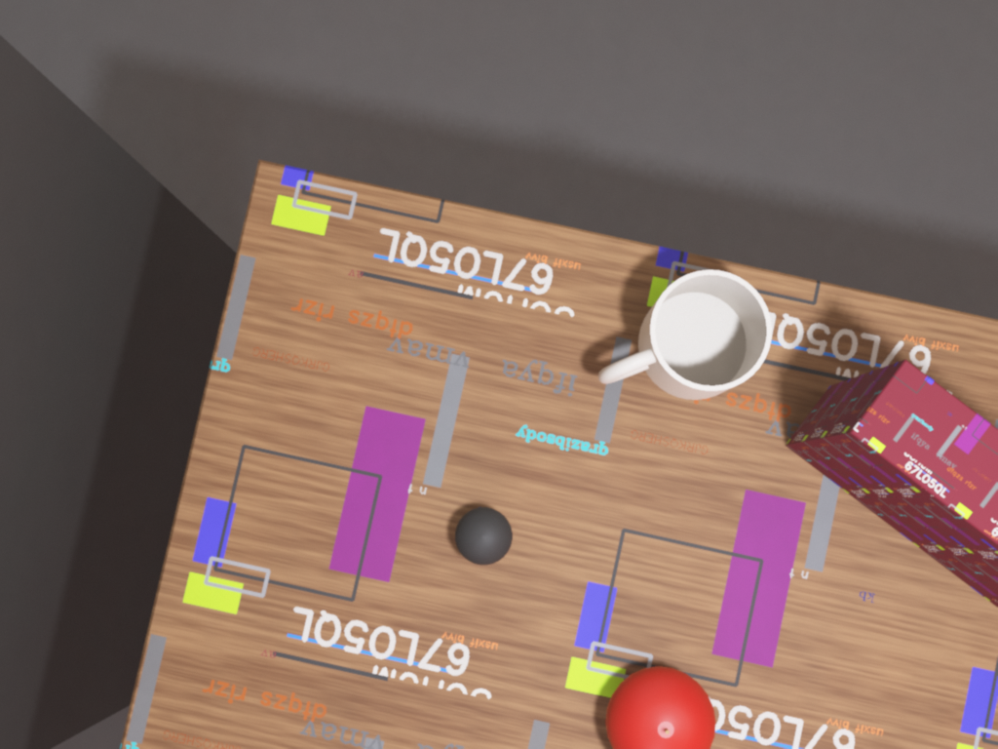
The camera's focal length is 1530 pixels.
foreground pick, the point at 710,249 vs the mug at 700,336:
mug at 700,336
the point at 201,37 camera depth (cm):
184.6
measured distance the point at 712,310 to the ball at 483,535 (cm):
22.8
point-to-point distance the point at 703,393–the mug at 700,336 (cm):
7.3
the ball at 483,535 camera depth (cm):
103.2
depth to the point at 469,533 (cm):
103.4
spatial distance the point at 469,533 to the point at 460,473 (cm):
5.6
